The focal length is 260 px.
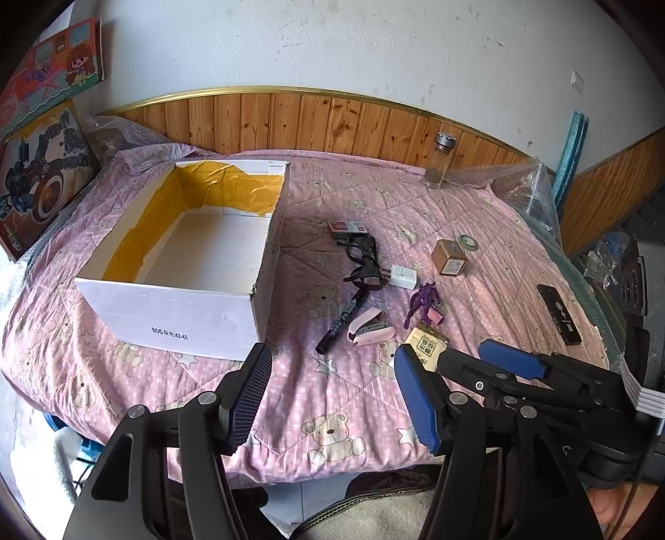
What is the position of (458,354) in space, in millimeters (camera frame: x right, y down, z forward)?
(78, 45, 140)

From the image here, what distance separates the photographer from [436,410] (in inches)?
2.75

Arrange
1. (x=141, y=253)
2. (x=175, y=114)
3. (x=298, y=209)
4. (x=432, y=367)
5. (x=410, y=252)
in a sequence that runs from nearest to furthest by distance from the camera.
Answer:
(x=432, y=367)
(x=141, y=253)
(x=410, y=252)
(x=298, y=209)
(x=175, y=114)

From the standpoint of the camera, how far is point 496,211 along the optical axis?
0.732 meters

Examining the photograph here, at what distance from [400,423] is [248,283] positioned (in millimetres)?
280

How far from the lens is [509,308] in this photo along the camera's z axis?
1.342 ft

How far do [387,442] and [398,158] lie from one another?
82.2 cm

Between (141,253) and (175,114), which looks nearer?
(141,253)

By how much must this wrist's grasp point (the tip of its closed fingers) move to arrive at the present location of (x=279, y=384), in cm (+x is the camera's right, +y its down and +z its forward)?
(-5.7, 7.7, 12.9)

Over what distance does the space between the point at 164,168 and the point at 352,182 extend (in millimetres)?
568

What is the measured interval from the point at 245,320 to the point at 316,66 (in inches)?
29.00

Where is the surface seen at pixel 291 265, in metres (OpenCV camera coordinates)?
(-0.065, -0.026, 0.403)

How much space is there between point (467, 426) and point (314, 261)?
1.219 feet

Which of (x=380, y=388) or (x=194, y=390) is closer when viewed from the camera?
(x=194, y=390)

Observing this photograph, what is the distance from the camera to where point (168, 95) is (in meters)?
0.525

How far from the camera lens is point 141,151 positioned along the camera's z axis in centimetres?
55.3

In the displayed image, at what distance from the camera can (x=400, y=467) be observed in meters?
0.232

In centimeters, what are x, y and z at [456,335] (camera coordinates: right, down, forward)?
(18.7, 8.1, 34.8)

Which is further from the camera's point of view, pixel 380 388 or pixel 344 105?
pixel 344 105

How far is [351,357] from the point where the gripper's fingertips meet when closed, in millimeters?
186

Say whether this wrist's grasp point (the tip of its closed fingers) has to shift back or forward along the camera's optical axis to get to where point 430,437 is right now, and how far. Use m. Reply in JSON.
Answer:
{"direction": "back", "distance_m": 0.066}

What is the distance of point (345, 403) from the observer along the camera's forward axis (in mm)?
263

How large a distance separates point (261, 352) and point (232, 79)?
818mm

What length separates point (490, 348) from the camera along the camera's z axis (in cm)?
17.3

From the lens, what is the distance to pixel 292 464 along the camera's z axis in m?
0.208

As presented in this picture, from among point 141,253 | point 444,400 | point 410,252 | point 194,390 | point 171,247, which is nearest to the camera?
point 444,400

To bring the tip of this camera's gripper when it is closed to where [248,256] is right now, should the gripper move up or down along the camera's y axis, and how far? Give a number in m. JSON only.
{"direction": "up", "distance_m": 0.076}
